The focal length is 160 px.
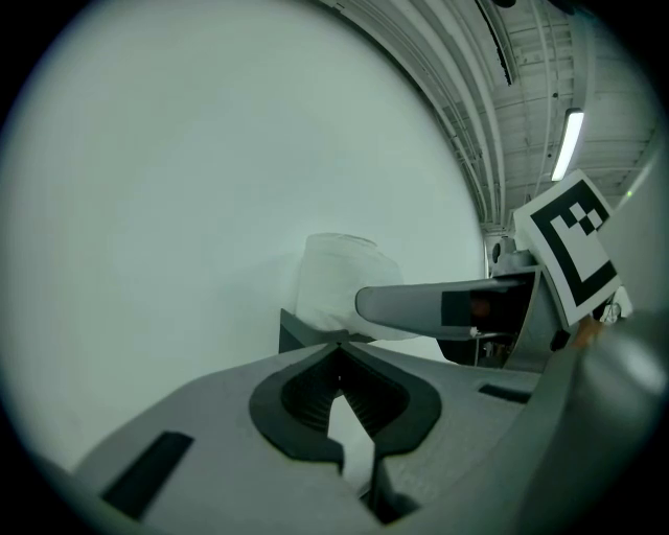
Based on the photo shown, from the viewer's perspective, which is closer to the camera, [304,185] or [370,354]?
[370,354]

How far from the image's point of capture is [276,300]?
20.1 centimetres

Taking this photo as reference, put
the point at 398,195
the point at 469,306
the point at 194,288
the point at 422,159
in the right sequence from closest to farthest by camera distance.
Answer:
the point at 469,306 < the point at 194,288 < the point at 398,195 < the point at 422,159

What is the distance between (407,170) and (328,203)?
1.281 ft

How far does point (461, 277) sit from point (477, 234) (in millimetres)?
1724

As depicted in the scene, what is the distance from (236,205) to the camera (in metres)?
0.169

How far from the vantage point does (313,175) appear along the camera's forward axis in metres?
0.239

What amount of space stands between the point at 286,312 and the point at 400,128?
2.447 ft

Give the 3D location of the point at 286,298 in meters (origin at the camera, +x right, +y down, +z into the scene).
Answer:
(-0.068, 0.044, 0.210)

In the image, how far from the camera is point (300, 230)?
0.739ft

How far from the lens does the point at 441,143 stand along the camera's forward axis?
3.126ft

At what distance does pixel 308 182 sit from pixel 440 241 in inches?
25.69

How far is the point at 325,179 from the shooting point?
255 mm

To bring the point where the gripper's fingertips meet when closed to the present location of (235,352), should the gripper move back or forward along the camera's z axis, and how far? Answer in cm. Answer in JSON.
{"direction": "forward", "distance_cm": 5.3}

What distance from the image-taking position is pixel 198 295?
0.142 metres

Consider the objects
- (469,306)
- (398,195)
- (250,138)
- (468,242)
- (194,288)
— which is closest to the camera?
(469,306)

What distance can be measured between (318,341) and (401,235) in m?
0.368

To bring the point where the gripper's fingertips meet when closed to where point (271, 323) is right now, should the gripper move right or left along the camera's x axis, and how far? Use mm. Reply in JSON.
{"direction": "left", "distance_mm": 94}

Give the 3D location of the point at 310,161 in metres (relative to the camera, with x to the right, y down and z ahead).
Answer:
(-0.042, -0.178, 0.236)

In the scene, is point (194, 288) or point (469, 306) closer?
point (469, 306)

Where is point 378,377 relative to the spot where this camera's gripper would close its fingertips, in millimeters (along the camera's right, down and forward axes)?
(12, -1, -46)

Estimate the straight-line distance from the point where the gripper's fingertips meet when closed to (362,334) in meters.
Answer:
0.051

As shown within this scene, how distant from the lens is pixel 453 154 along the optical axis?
124.7 centimetres

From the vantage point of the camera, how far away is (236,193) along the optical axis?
168mm

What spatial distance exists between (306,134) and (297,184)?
110 millimetres

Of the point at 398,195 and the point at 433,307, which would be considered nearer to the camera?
the point at 433,307

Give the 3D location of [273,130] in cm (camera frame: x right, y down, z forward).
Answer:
(-9.8, -21.4, 19.1)
